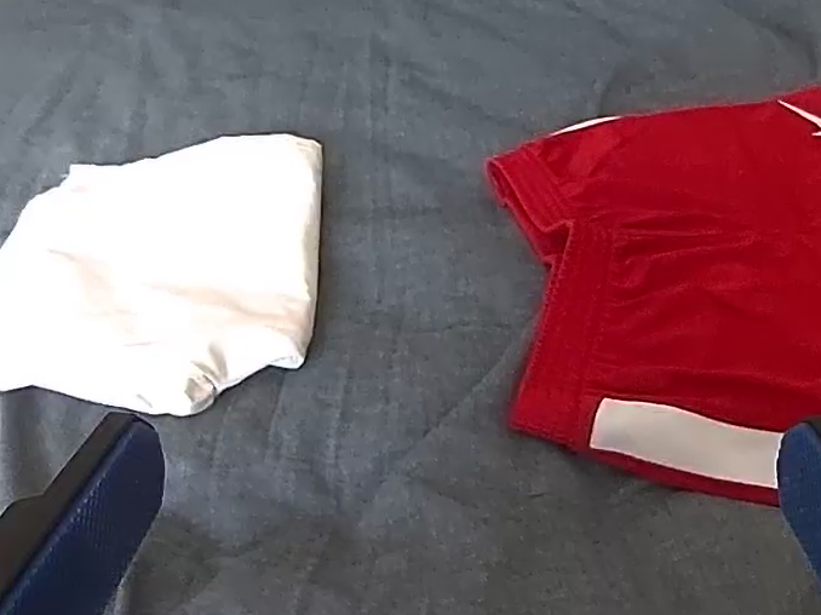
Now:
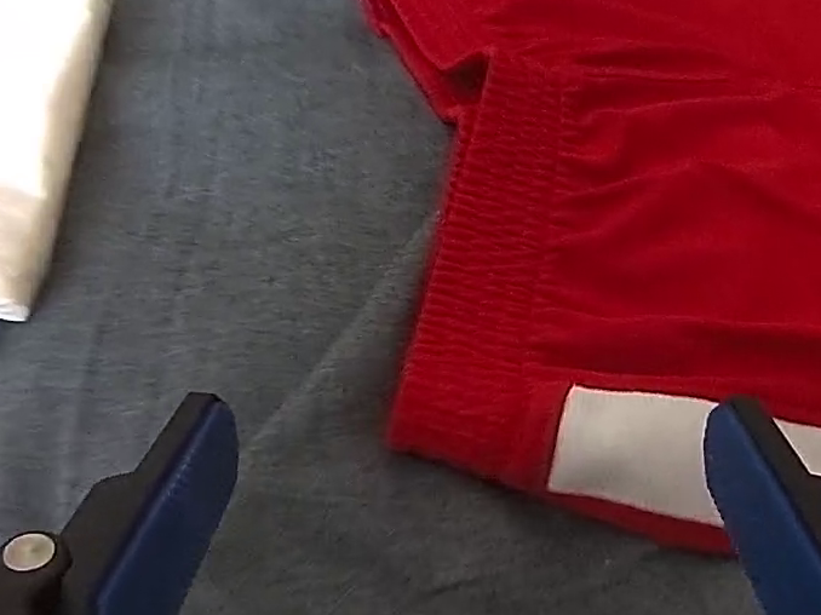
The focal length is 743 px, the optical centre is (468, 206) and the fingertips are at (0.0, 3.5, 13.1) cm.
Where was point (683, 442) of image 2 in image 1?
[663, 428]
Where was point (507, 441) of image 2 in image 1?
[570, 425]
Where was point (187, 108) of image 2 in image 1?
[384, 249]
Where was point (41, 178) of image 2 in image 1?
[305, 289]
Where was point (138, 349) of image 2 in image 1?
[374, 380]
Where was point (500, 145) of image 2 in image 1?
[574, 278]
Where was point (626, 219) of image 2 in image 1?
[643, 318]
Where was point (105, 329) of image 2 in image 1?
[353, 371]
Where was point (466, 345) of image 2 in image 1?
[551, 380]
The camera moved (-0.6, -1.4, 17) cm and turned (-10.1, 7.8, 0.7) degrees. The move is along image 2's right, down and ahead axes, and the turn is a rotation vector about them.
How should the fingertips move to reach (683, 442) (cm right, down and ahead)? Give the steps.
Match in image 1: (663, 428)
Lens distortion: significant, but it mostly cancels in the depth
Without the rotation = (663, 428) rotated by (10.1, -7.8, -0.7) degrees = (555, 286)
Disparity in y = 286 - 442 = -156 px
Pixels from centre = 286 - 206 = 80 px
Depth = (focal length * move down - pixels from centre * move ahead) / disparity = (743 * (-1.4) - 80 * 17) / (-156) = (-1040.2 - 1360) / (-156) = -2400.2 / (-156) = 15.4 cm
Right of the camera ≈ 4.8 cm
Down from the camera ≈ 5.2 cm
Offset = (right, down, depth) - fingertips = (4.8, 5.2, 15.4) - (0.0, 3.5, 13.1) = (4.8, 1.7, 2.3) cm
Between the fingers? no
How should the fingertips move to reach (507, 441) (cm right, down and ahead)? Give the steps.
Match in image 1: (570, 425)
Lens distortion: small
Without the rotation = (570, 425) rotated by (10.1, -7.8, -0.7) degrees = (468, 286)
Disparity in y = 286 - 441 = -155 px
Pixels from centre = 286 - 206 = 80 px
Depth = (focal length * move down - pixels from centre * move ahead) / disparity = (743 * (-1.4) - 80 * 17) / (-155) = (-1040.2 - 1360) / (-155) = -2400.2 / (-155) = 15.5 cm
Right of the camera ≈ 0.9 cm
Down from the camera ≈ 5.1 cm
Offset = (right, down, depth) - fingertips = (0.9, 5.1, 15.5) - (0.0, 3.5, 13.1) = (0.9, 1.6, 2.4) cm
Between the fingers? no
